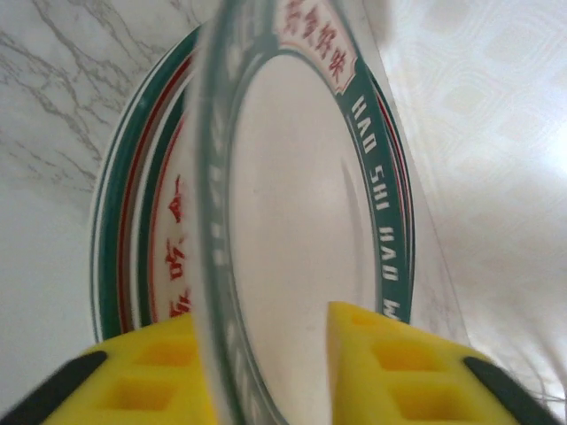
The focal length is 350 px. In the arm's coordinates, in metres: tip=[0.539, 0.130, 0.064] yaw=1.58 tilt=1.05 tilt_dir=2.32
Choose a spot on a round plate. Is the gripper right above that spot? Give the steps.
Round plate: at (119, 181)
Where the gripper would land: (176, 300)
Gap right in the picture ~ -0.040 m
Gap up in the picture ~ 0.034 m
Picture right, in the arm's axes = (cos(yaw), sin(yaw)) = (cos(1.58), sin(1.58)) = (-0.009, 1.000)
Picture up, in the arm's axes = (-sin(yaw), cos(yaw)) = (-1.000, -0.009)
Move = gap right * picture right + gap up * picture up = -0.040 * (-0.009, 1.000) + 0.034 * (-1.000, -0.009) = (-0.034, -0.040) m
Target = tip + move = (0.539, 0.130) + (-0.034, -0.040) = (0.505, 0.090) m
Length of the move = sqrt((-0.034)**2 + (-0.040)**2) = 0.052 m
Lined up (within 0.02 m)? 0.052 >= 0.02, so no
